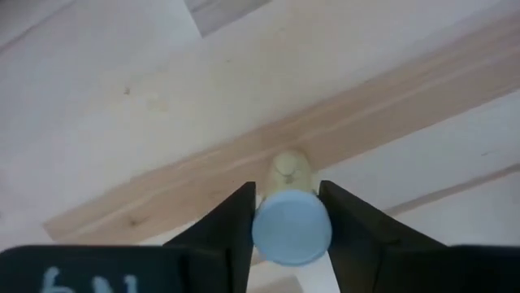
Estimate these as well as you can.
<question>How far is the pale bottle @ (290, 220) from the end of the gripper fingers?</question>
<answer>Estimated at 0.03m.</answer>
